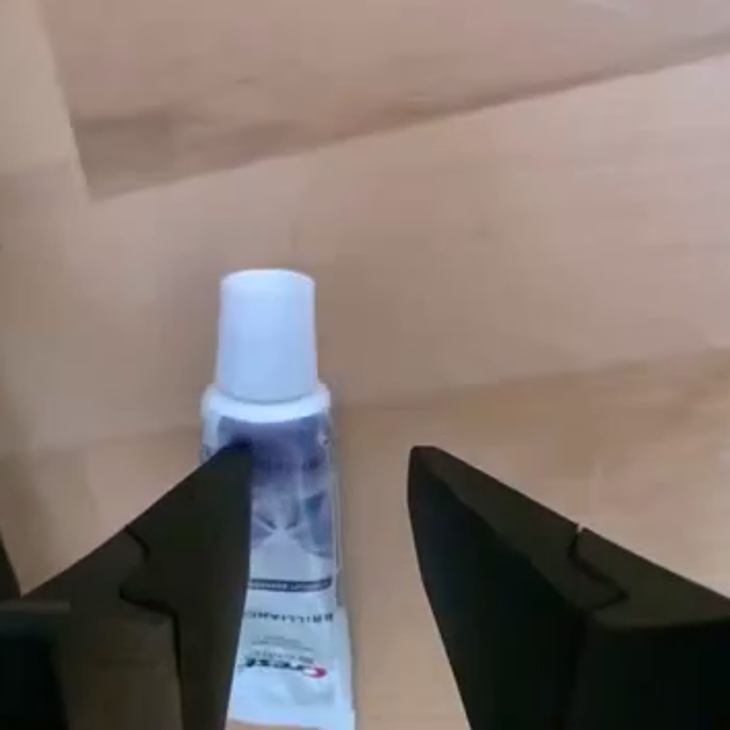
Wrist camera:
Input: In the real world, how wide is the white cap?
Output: 1.7cm
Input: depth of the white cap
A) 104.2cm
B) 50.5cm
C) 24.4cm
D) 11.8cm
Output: D)
